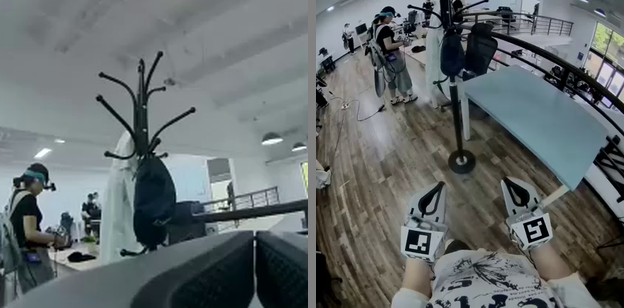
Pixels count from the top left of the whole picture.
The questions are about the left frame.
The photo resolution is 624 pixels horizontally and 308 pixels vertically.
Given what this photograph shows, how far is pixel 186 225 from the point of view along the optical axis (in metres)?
1.671

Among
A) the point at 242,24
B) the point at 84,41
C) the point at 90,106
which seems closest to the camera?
the point at 242,24

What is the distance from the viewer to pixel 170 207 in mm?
702

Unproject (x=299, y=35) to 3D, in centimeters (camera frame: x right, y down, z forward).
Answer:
(215.6, -187.3, 261.1)

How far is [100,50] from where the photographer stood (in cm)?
344.9

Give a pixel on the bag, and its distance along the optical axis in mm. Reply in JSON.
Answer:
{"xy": [154, 198], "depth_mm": 707}

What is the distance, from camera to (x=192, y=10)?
2.556 metres

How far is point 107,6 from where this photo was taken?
97.78 inches

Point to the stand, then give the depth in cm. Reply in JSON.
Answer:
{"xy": [143, 121], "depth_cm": 84.1}

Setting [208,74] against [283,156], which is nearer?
[208,74]

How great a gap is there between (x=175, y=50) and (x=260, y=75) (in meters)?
1.823

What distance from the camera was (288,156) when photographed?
4936 millimetres

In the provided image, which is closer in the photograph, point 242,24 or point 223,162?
point 242,24

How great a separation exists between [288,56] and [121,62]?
3001 mm

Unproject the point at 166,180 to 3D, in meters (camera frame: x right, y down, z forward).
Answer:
(0.037, 0.084, 0.711)

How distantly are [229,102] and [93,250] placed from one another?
3946 millimetres

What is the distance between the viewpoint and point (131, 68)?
3922mm

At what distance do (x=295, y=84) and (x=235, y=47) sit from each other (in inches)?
69.43

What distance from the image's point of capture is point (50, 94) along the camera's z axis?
3447mm
